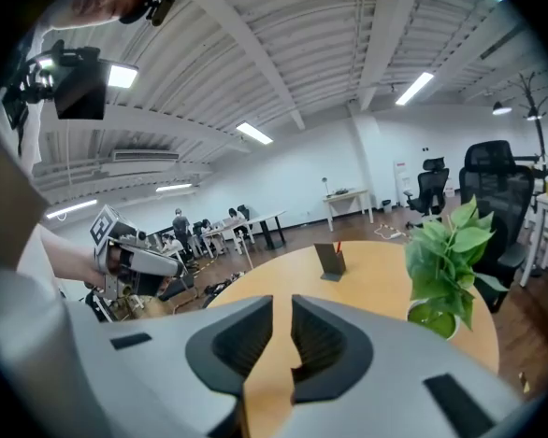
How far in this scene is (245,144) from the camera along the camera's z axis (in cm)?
389.7

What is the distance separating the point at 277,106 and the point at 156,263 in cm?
347.2

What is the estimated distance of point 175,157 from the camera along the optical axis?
267.0cm

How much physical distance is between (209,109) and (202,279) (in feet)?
10.866

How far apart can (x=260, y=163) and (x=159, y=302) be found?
14.143 ft

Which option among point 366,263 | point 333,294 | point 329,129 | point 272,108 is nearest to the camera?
point 333,294

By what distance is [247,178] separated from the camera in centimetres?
439.5

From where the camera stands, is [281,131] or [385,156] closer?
[385,156]

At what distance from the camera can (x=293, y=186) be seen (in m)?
3.960

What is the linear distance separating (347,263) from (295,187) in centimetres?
357.6

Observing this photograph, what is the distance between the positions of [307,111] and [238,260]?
4.060 meters

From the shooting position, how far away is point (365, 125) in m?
2.706

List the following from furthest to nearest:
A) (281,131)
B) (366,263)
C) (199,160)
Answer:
(199,160) > (281,131) > (366,263)

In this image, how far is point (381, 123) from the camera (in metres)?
2.729

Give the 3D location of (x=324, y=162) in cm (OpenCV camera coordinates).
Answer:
(134.6, -151.1, 349.3)

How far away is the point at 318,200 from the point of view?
3.807 metres

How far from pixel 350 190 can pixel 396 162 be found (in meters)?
1.440

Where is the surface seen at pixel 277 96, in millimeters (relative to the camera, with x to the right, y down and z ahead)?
(35, -2356, 2231)

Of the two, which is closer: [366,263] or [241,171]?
[366,263]

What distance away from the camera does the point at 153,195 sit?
3843 millimetres

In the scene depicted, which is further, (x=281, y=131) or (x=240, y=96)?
(x=281, y=131)

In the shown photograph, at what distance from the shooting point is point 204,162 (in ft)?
14.272

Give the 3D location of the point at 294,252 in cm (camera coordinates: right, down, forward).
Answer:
(12.9, 21.7, 88.3)
